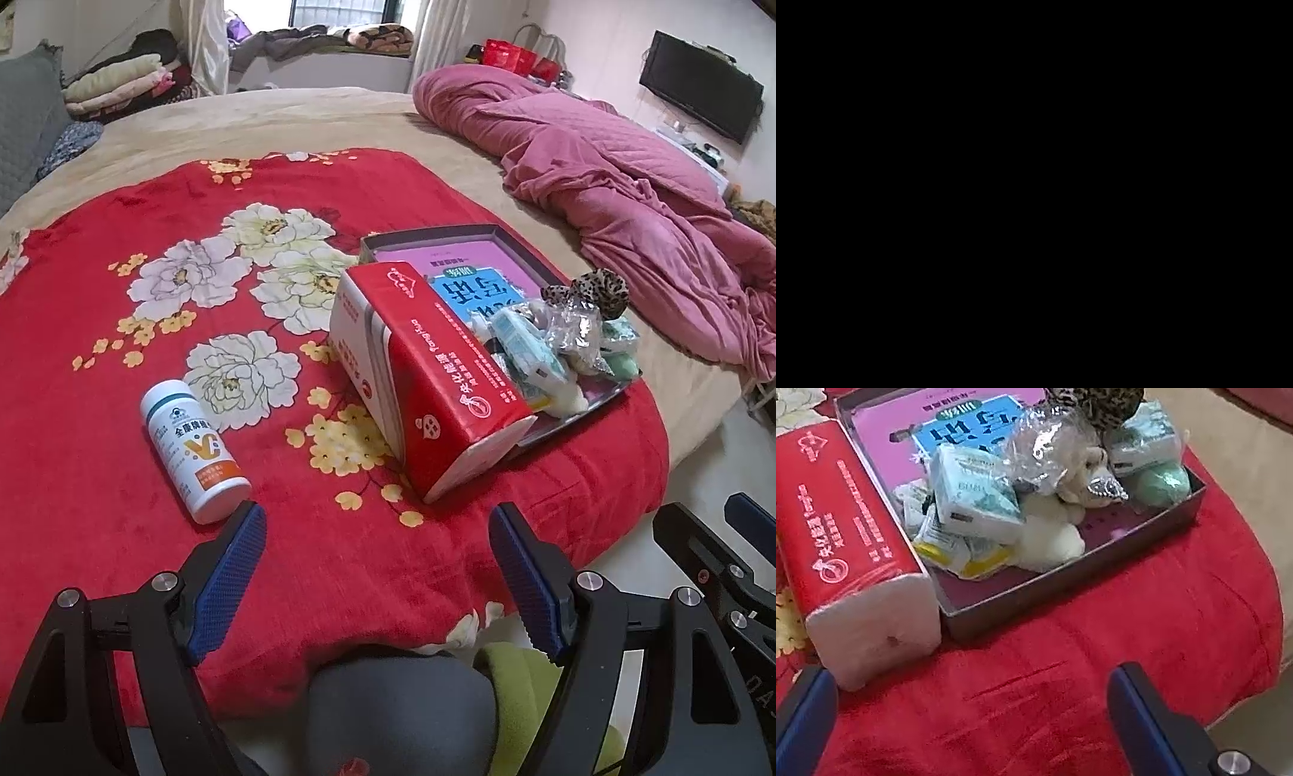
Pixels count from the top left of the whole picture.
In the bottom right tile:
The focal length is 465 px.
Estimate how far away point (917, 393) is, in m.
0.490
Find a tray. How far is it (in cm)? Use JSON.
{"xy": [1055, 587], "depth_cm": 30.7}
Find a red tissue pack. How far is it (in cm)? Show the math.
Location: (851, 549)
Opposite edges: (788, 577), (897, 524)
Apparent span = √((897 − 788)² + (577 − 524)²) = 121 px
Physical span ≈ 7.1 cm
Depth = focal length × physical span / apparent span = 465 × 7.1 / 121 = 27.3 cm
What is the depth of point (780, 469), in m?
0.302
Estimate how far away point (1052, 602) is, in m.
0.310
